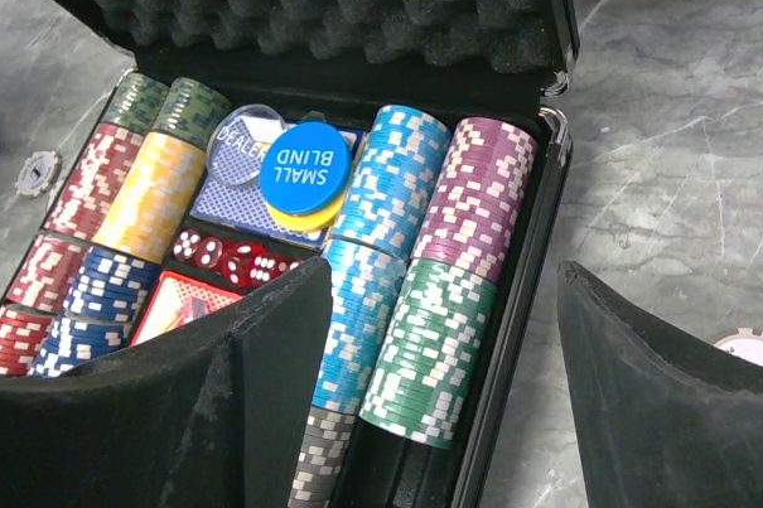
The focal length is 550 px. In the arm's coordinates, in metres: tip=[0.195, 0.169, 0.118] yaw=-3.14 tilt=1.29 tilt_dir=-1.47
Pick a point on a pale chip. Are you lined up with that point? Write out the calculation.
Pale chip: at (757, 347)
Where the gripper would land if lowered straight down: (518, 328)
Offset right in the image ≈ 0.092 m
Offset up in the image ≈ -0.008 m
Image right, in the arm's axes = (cos(yaw), sin(yaw)) = (cos(-3.14), sin(-3.14)) = (-1.000, -0.002)
Image up, in the arm's axes = (-sin(yaw), cos(yaw)) = (0.002, -1.000)
Move = offset right × image right + offset up × image up = 0.092 × (-1.000, -0.002) + (-0.008) × (0.002, -1.000) = (-0.092, 0.008) m
Goal = tip + move = (0.195, 0.169) + (-0.092, 0.008) = (0.103, 0.177) m
Distance to move = √((-0.092)² + 0.008²) = 0.092 m
Lined up (within 0.02 m)? 0.092 ≥ 0.02, so no
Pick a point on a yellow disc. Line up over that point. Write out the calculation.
Yellow disc: at (308, 218)
Where the gripper would land if lowered straight down: (518, 328)
Offset right in the image ≈ -0.101 m
Offset up in the image ≈ 0.057 m
Image right, in the arm's axes = (cos(yaw), sin(yaw)) = (cos(-3.14), sin(-3.14)) = (-1.000, -0.002)
Image up, in the arm's axes = (-sin(yaw), cos(yaw)) = (0.002, -1.000)
Move = offset right × image right + offset up × image up = -0.101 × (-1.000, -0.002) + 0.057 × (0.002, -1.000) = (0.101, -0.057) m
Goal = tip + move = (0.195, 0.169) + (0.101, -0.057) = (0.296, 0.112) m
Distance to move = √(0.101² + (-0.057)²) = 0.116 m
Lined up to begin with (within 0.02 m)? 0.116 ≥ 0.02, so no
